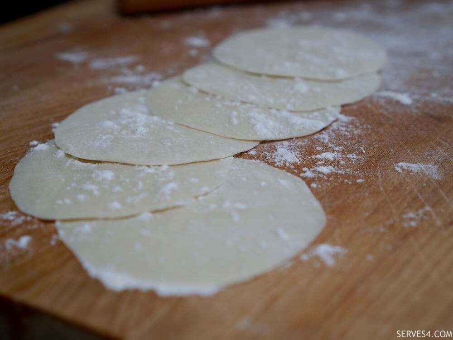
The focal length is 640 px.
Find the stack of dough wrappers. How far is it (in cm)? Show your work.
Pixel: (189, 171)
Edge pixels: (64, 241), (384, 54)
Span in pixels = √((384 − 64)² + (241 − 54)²) = 371 px
Physical span ≈ 14.7 cm
Distance = focal length × physical span / span in pixels = 640 × 14.7 / 371 = 25.4 cm
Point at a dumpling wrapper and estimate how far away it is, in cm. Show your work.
Pixel: (203, 236)
Edge pixels: (82, 263), (321, 207)
Span in pixels = √((321 − 82)² + (263 − 207)²) = 245 px
Physical span ≈ 8.6 cm
Distance = focal length × physical span / span in pixels = 640 × 8.6 / 245 = 22.5 cm
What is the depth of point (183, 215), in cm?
23.1
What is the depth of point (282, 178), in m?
0.249
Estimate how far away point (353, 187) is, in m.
0.248
